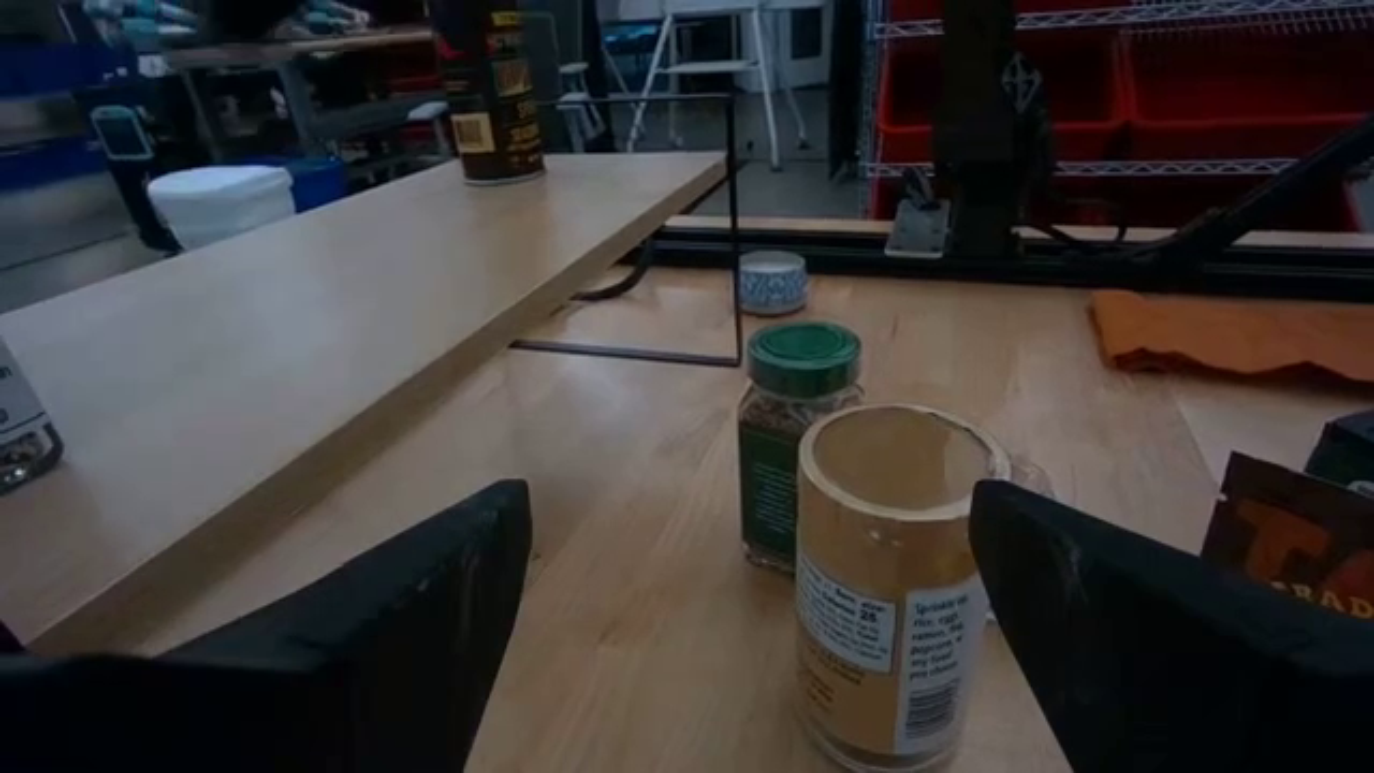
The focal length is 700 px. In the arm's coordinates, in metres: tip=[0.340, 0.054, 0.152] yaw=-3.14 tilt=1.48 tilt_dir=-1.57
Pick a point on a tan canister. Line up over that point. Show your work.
Tan canister: pixel (898, 580)
Spot straight below the gripper: below the image
Gap right in the image ≈ 0.043 m
Gap up in the image ≈ 0.056 m
Image right, in the arm's axes = (cos(yaw), sin(yaw)) = (cos(-3.14), sin(-3.14)) = (-1.000, -0.002)
Image up, in the arm's axes = (-sin(yaw), cos(yaw)) = (0.002, -1.000)
Move = gap right × image right + gap up × image up = 0.043 × (-1.000, -0.002) + 0.056 × (0.002, -1.000) = (-0.043, -0.056) m
New position = tip + move = (0.340, 0.054) + (-0.043, -0.056) = (0.297, -0.002) m
Length of the move = √((-0.043)² + (-0.056)²) = 0.071 m
Lined up before the move (within 0.02 m)? 0.071 ≥ 0.02, so no
